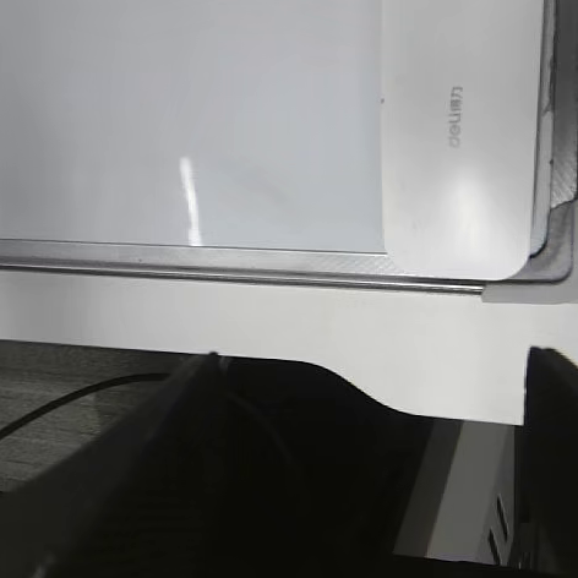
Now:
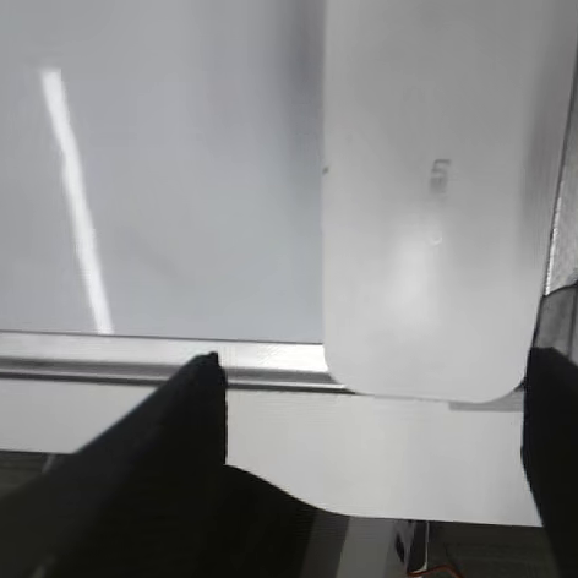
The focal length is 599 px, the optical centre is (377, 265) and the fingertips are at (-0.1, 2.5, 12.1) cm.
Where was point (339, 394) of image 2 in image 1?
[403, 291]
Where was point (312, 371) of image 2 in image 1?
[382, 272]
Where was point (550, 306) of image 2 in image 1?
[555, 217]
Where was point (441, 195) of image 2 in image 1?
[457, 111]
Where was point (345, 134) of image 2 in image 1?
[394, 71]
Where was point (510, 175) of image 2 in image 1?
[505, 95]
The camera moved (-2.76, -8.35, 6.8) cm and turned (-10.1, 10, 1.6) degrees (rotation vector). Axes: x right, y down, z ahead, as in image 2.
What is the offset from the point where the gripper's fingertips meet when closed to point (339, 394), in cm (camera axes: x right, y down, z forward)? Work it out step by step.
In image 1: (403, 291)
Lens distortion: small
Corrected for the turn = (403, 291) rotated by (10.1, -10, -1.6) degrees = (297, 185)
Shift in y = 185 - 394 = -209 px
Pixels from centre = 185 - 265 = -80 px
Depth = (focal length × move down - pixels from centre × move ahead) / shift = (599 × (-8.35) - (-80) × 6.8) / (-209) = (-5001.65 - (-544)) / (-209) = -4457.65 / (-209) = 21.3 cm
Right of the camera = (x - centre x) × depth / focal length = (339 - 377) × 21.3 / 599 = -1.4 cm
Down from the camera = (y - centre y) × depth / focal length = (394 - 265) × 21.3 / 599 = 4.6 cm
From the fingertips = (right, down, depth) - fingertips = (-1.4, 4.6, 21.3) - (-0.1, 2.5, 12.1) = (-1.3, 2.1, 9.2) cm
Between the fingers? no
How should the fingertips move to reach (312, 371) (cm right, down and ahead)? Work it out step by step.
In image 1: (382, 272)
Lens distortion: small
Corrected for the turn = (382, 272) rotated by (10.1, -10, -1.6) degrees = (274, 166)
Shift in y = 166 - 371 = -205 px
Pixels from centre = 166 - 265 = -99 px
Depth = (focal length × move down - pixels from centre × move ahead) / shift = (599 × (-8.35) - (-99) × 6.8) / (-205) = (-5001.65 - (-673.2)) / (-205) = -4328.45 / (-205) = 21.1 cm
Right of the camera = (x - centre x) × depth / focal length = (312 - 377) × 21.1 / 599 = -2.3 cm
Down from the camera = (y - centre y) × depth / focal length = (371 - 265) × 21.1 / 599 = 3.7 cm
From the fingertips = (right, down, depth) - fingertips = (-2.3, 3.7, 21.1) - (-0.1, 2.5, 12.1) = (-2.2, 1.2, 9.0) cm
Between the fingers? no
